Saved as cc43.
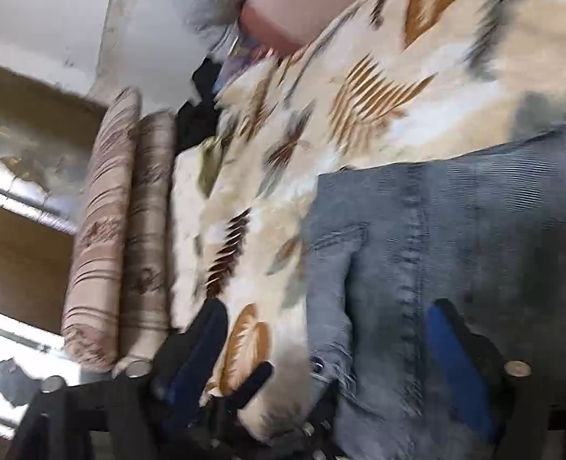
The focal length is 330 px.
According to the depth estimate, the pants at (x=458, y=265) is 164 mm from the camera.
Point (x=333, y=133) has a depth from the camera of 393 mm.
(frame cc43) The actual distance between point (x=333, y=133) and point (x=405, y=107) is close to 118 mm.
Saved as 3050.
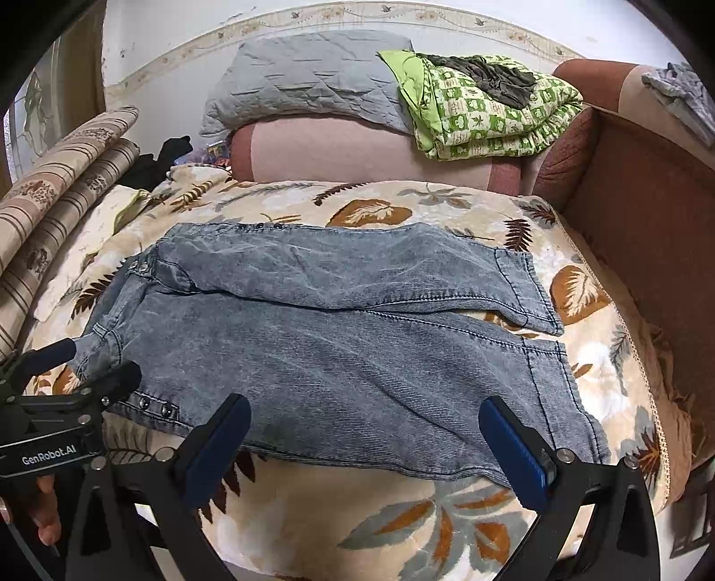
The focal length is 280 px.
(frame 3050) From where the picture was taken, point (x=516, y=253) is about 370 mm away.
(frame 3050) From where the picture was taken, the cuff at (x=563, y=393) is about 213 mm away.
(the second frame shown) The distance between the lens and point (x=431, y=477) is 180 mm.
